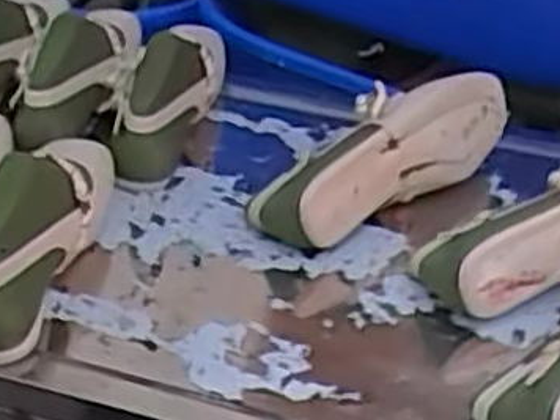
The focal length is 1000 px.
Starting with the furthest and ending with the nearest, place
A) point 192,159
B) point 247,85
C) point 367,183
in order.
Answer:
point 247,85
point 192,159
point 367,183

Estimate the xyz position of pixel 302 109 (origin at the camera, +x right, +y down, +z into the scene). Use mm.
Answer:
(21, -94, 942)

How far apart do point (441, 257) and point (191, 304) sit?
174 mm

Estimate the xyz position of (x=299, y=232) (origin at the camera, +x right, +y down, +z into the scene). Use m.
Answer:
(0.014, 0.016, 0.725)

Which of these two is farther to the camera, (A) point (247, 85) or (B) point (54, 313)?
(A) point (247, 85)

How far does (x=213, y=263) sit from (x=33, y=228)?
150 millimetres

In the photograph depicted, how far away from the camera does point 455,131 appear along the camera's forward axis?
777 mm

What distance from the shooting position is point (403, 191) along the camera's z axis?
0.76 metres

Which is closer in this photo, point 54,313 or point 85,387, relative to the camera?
point 85,387

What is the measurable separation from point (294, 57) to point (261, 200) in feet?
0.91

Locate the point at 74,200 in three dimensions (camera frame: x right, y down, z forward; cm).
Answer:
(-13.8, -0.6, 66.9)

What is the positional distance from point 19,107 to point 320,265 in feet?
0.90

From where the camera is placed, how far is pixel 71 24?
84.3 centimetres

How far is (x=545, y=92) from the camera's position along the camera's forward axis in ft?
3.21

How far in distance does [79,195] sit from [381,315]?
0.722 feet

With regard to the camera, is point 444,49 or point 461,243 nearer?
point 461,243

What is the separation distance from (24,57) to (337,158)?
0.34 meters

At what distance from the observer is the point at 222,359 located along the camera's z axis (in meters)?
0.62

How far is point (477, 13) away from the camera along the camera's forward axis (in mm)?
965

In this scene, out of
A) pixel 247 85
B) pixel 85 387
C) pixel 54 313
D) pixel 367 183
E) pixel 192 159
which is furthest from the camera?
pixel 247 85

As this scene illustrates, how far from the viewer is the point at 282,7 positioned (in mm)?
1083

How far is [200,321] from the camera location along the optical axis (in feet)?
2.17

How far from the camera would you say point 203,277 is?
70.0 cm
